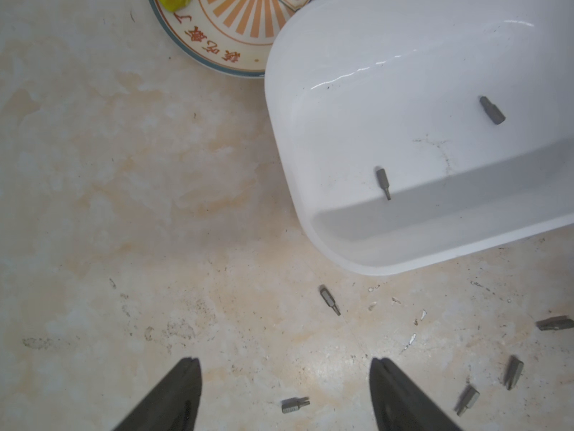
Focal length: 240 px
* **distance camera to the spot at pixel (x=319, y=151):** 210 mm.
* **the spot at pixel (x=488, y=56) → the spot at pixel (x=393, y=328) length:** 223 mm.
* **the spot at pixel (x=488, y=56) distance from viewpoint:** 209 mm.
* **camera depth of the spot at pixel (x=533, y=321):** 202 mm.
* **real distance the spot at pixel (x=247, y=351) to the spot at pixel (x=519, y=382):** 225 mm.
